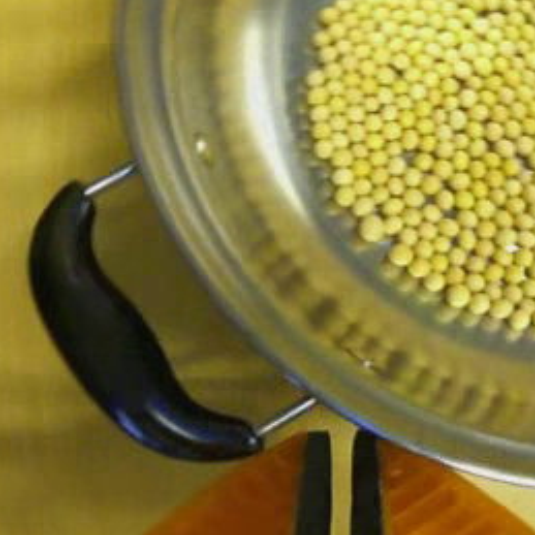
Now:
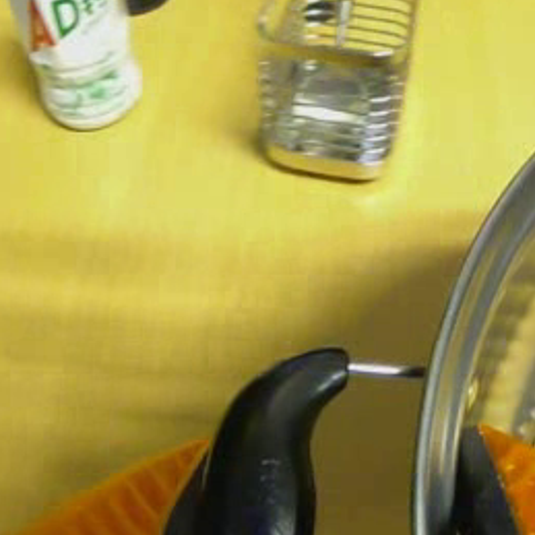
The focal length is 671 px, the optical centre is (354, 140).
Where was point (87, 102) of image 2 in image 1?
out of view
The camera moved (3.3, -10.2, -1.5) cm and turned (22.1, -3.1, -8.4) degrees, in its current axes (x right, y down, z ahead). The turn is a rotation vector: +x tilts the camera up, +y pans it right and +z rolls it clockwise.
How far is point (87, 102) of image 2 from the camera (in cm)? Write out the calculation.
Match in image 1: out of view, so can't triangulate
Depth: about 36.6 cm
